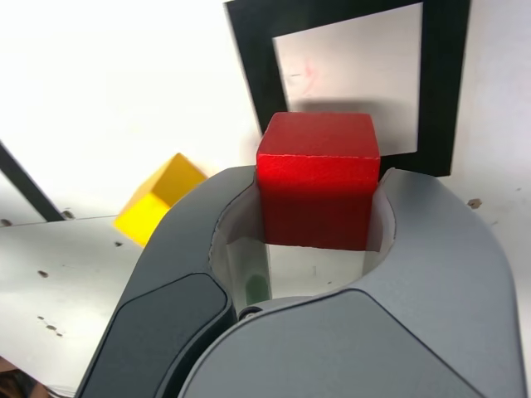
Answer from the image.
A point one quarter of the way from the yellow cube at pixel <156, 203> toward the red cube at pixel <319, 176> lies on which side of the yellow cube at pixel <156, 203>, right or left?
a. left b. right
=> b
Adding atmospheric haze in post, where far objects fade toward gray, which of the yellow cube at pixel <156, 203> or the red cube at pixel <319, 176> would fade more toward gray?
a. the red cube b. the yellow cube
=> b
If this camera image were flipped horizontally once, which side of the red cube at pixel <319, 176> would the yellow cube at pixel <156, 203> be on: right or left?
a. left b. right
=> b
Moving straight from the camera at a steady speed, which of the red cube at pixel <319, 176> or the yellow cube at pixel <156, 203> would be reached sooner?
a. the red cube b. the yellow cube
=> a
